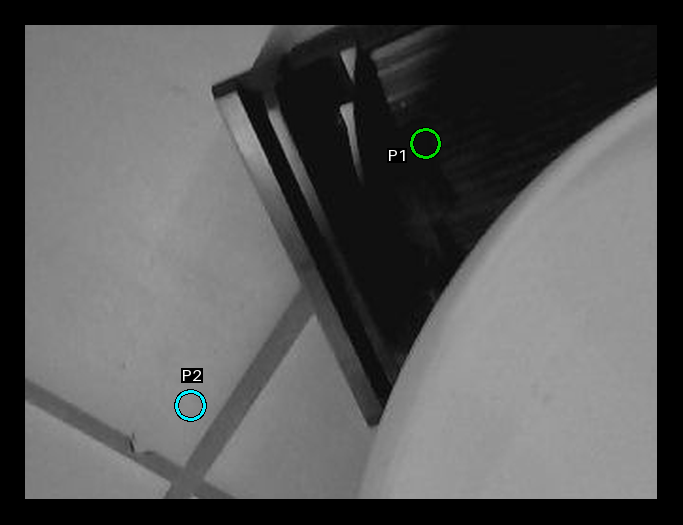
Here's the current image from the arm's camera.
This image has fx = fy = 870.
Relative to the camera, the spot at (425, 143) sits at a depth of 31.6 cm.
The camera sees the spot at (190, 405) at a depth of 36.2 cm.
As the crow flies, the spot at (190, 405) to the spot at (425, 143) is 14.6 cm.
